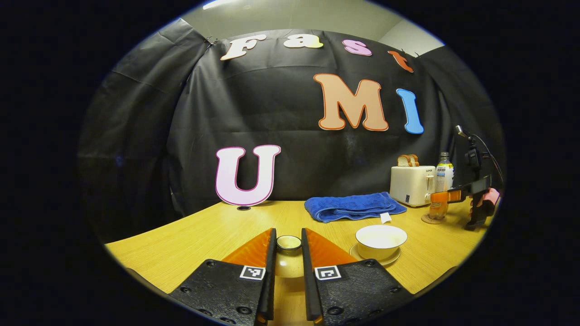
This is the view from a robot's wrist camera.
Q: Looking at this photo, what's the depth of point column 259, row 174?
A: 56.9 centimetres
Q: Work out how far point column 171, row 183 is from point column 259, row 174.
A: 41.6 centimetres
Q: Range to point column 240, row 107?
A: 57.7 centimetres
